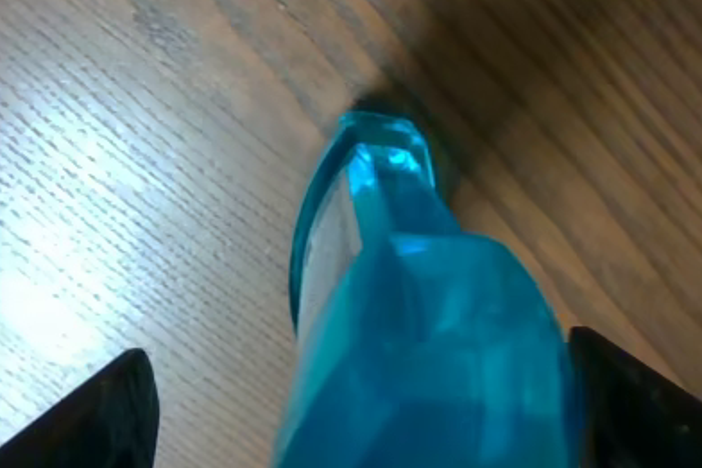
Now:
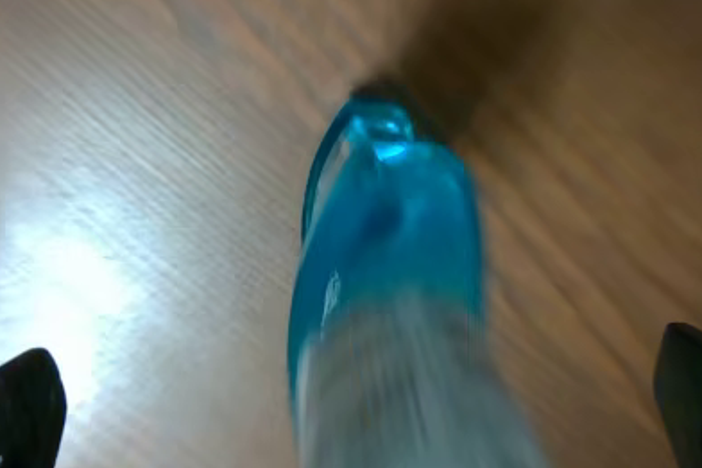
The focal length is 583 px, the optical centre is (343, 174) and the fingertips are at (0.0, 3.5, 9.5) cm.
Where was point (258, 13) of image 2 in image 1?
out of view
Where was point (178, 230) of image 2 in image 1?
[139, 264]
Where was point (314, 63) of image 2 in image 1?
[307, 61]
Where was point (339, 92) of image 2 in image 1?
[339, 98]
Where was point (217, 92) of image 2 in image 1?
[186, 99]
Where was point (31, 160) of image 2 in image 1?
out of view
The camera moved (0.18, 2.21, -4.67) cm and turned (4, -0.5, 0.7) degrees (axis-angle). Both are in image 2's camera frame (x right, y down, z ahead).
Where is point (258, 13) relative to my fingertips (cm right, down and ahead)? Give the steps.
Match in image 1: out of view, so can't triangulate
Depth ≈ 22.4 cm
Right of the camera = (x - centre x) · depth / focal length = (258 - 343) · 22.4 / 583 = -3.3 cm
Down from the camera = (y - centre y) · depth / focal length = (13 - 174) · 22.4 / 583 = -6.2 cm
Offset = (right, down, depth) - fingertips = (-3.3, -6.2, 22.4) - (0.0, 3.5, 9.5) = (-3.3, -9.7, 12.9) cm
Between the fingers? no
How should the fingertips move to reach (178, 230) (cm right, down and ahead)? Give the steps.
Match in image 1: (139, 264)
Lens distortion: small
Without the rotation = (139, 264) rotated by (-4, 0.5, -0.7) degrees = (143, 308)
Disparity in y = 308 - 230 = 78 px
Pixels from centre = 308 - 174 = 134 px
Depth = (focal length · move down - pixels from centre · move ahead) / disparity = (583 · 2.21 - 134 · (-4.67)) / 78 = (1288.43 - (-625.78)) / 78 = 1914.21 / 78 = 24.5 cm
Right of the camera = (x - centre x) · depth / focal length = (178 - 343) · 24.5 / 583 = -6.9 cm
Down from the camera = (y - centre y) · depth / focal length = (230 - 174) · 24.5 / 583 = 2.4 cm
Offset = (right, down, depth) - fingertips = (-6.9, 2.4, 24.5) - (0.0, 3.5, 9.5) = (-6.9, -1.1, 15.0) cm
Between the fingers? no
